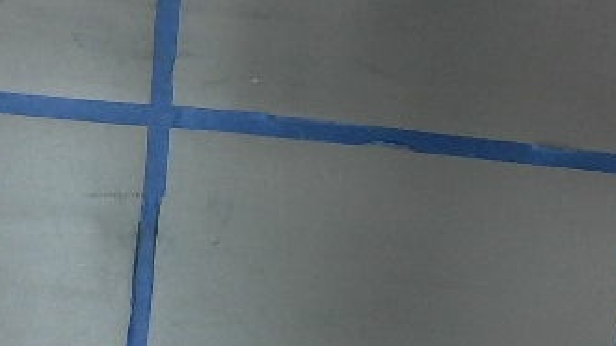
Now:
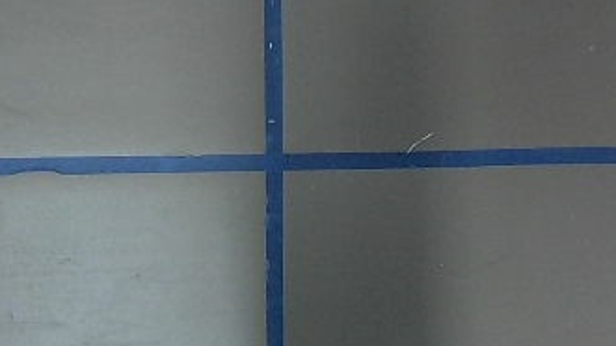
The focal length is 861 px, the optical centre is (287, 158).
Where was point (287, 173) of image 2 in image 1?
out of view
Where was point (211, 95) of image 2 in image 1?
[604, 80]
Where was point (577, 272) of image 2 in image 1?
out of view
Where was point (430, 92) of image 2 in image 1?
out of view
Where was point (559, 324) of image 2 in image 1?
out of view
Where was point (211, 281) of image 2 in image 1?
[560, 297]
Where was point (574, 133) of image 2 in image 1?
out of view
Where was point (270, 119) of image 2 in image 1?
out of view
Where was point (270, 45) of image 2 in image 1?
out of view
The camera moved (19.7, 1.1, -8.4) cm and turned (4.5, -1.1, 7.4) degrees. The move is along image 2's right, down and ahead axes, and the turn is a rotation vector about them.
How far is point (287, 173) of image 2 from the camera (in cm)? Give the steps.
Match in image 1: out of view, so can't triangulate
Depth by eye ~ 49.8 cm
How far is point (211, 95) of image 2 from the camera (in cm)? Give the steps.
Match in image 1: (604, 80)
Lens distortion: small
With the camera's turn undone = (604, 80) rotated by (-4.5, 1.1, -7.4) degrees = (613, 106)
Shift in x = 613 - 211 = 402 px
Pixels from centre = 613 - 287 = 326 px
Depth = (focal length * move right - pixels from centre * move ahead) / shift = (861 * 19.7 - 326 * (-8.4)) / 402 = (16961.7 - (-2738.4)) / 402 = 19700.1 / 402 = 49.0 cm
